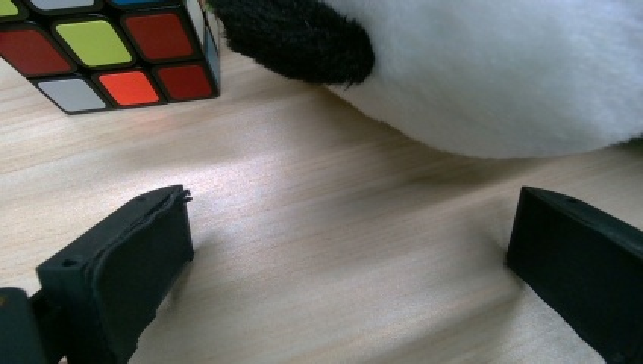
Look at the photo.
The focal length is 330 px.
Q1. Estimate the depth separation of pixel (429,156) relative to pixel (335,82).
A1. 1.8 inches

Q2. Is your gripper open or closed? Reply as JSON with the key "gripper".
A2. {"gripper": "open"}

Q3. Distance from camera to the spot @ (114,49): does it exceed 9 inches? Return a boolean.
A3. false

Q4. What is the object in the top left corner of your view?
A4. A Rubik's cube

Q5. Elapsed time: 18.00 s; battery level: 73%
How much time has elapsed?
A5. 18.00 s

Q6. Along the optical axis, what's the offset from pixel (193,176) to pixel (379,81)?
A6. -1.7 inches

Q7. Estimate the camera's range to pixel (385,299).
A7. 3.7 inches

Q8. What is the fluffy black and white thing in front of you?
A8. It looks like a plush toy, perhaps a stuffed panda.

